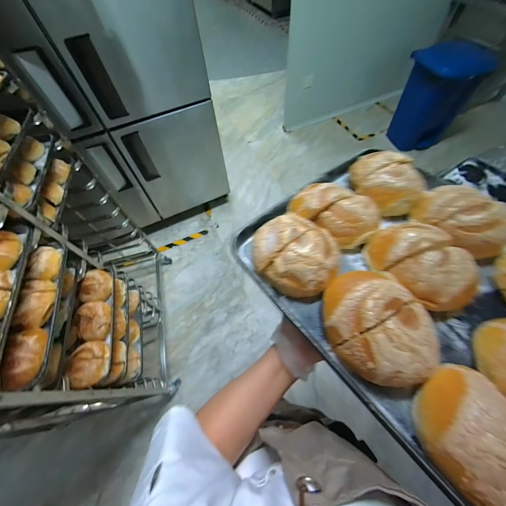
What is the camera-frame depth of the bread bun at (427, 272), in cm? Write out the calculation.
Edges: (378, 230), (475, 297)
Real span across the view ≈ 16.8 cm
Apparent span = sqrt((475 - 378)^2 + (297 - 230)^2) = 118 px
Focal length ≈ 230 px
Depth = focal length * real span / apparent span = 230 * 16.8 / 118 = 32.7 cm
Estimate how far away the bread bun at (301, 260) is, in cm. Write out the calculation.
Edges: (252, 255), (340, 255)
Real span across the view ≈ 13.0 cm
Apparent span = 340 - 252 = 88 px
Depth = focal length * real span / apparent span = 230 * 13.0 / 88 = 34.0 cm
